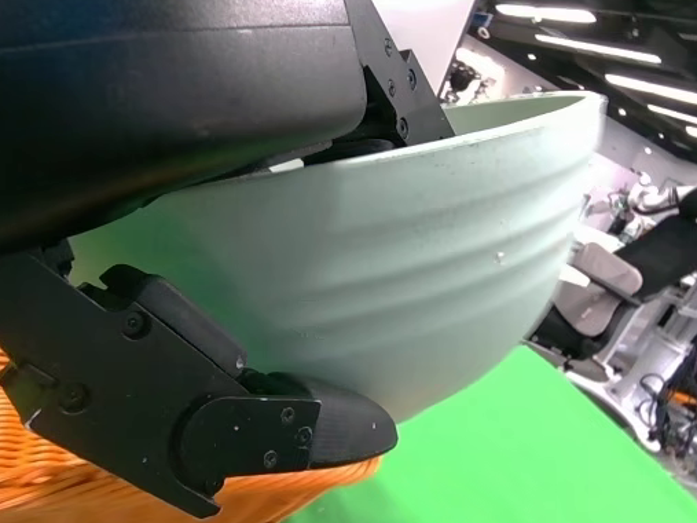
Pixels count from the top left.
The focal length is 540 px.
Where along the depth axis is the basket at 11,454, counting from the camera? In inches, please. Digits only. 12.0
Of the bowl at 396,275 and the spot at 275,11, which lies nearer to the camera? spot at 275,11
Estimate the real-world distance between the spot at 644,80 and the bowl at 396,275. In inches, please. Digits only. 274.3
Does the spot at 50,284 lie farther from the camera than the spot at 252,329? No.
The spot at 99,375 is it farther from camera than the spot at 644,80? No.
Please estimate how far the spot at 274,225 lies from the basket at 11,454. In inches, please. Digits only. 12.0
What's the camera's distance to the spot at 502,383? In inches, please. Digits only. 25.7
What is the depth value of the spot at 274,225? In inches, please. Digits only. 3.4
